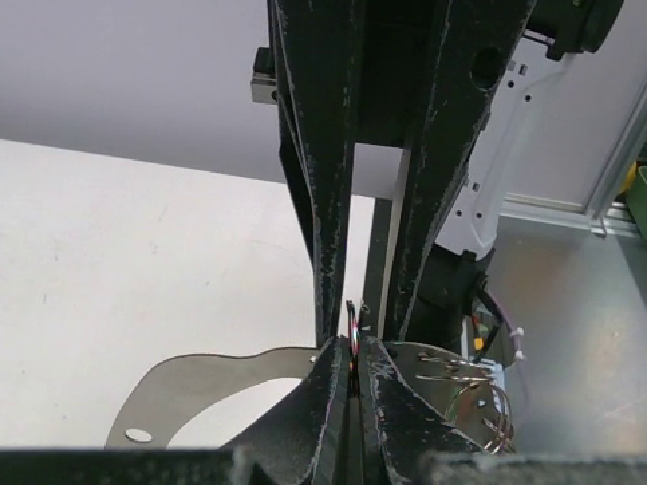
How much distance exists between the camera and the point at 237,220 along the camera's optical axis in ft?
2.549

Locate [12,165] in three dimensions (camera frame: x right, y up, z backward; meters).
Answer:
(-0.423, 0.104, -0.828)

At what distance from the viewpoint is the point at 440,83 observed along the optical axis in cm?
13.9

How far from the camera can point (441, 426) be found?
86 millimetres

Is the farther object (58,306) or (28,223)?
(28,223)

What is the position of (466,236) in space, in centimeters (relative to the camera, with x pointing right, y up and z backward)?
(13.2, 0.5, -52.9)

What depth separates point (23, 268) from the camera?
682mm

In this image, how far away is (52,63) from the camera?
850mm

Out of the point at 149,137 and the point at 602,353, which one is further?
the point at 149,137

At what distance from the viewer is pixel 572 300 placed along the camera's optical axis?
71.5cm

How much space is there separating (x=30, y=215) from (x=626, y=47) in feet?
2.534

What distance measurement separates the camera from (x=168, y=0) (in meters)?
0.772

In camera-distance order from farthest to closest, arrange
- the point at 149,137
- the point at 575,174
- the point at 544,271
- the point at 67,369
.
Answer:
the point at 149,137 > the point at 575,174 > the point at 544,271 > the point at 67,369

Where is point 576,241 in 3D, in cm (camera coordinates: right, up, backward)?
(36.1, 0.1, -80.5)

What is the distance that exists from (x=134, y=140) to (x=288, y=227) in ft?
1.000

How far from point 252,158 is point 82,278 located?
323mm

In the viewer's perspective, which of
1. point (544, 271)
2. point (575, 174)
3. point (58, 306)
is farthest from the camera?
point (575, 174)

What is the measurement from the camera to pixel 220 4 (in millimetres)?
765

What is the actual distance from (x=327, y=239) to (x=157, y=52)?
2.453ft

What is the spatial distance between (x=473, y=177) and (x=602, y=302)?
13.48 inches

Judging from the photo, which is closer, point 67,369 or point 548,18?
point 548,18

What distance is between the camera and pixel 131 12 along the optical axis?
78.9cm

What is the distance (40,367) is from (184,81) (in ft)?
1.438
